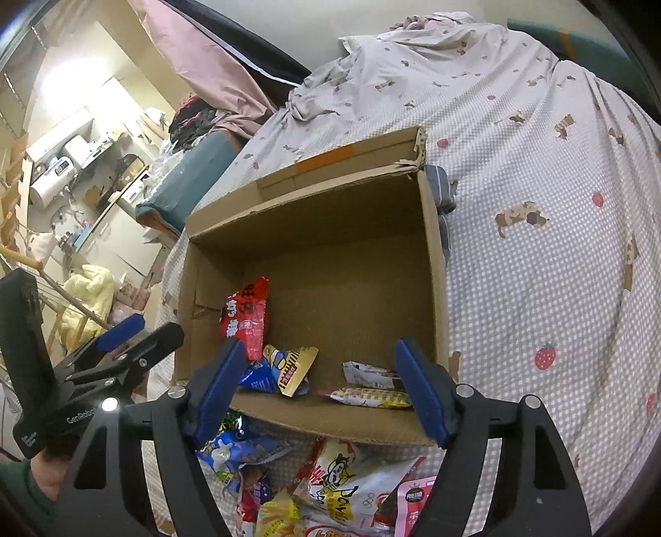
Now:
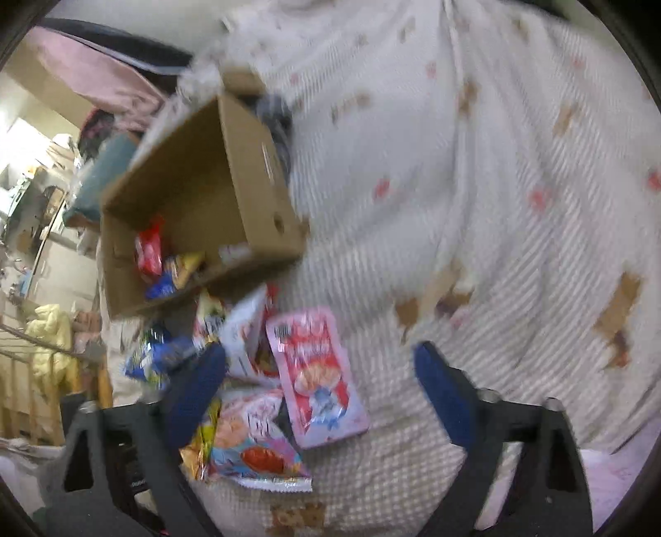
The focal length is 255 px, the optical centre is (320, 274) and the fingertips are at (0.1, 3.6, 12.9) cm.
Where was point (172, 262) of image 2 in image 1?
[280, 357]
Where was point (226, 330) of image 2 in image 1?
[358, 495]
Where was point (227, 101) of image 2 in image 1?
[426, 188]
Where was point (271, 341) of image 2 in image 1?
[398, 503]
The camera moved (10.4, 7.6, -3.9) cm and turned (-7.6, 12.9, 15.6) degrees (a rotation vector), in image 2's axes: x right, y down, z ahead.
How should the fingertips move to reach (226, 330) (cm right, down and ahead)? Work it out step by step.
Same point in image 1: (358, 495)
Lens distortion: too large to triangulate
Depth by eye ≈ 18.6 cm
Right of the camera ≈ -7.3 cm
Down from the camera ≈ 4.3 cm
From the fingertips = (right, down, depth) − fingertips = (-7.3, 4.3, 18.6) − (0.1, 3.6, 12.9) = (-7.4, 0.7, 5.7) cm
Would closing now pinch that exact spot? no
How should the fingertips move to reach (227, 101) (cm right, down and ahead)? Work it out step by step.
Same point in image 1: (426, 188)
Lens distortion: too large to triangulate
Depth by eye ≈ 18.9 cm
Right of the camera ≈ -8.8 cm
Down from the camera ≈ -16.4 cm
From the fingertips = (right, down, depth) − fingertips = (-8.8, -16.4, 18.9) − (0.1, 3.6, 12.9) = (-8.9, -20.0, 6.0) cm
Would closing now pinch that exact spot? no
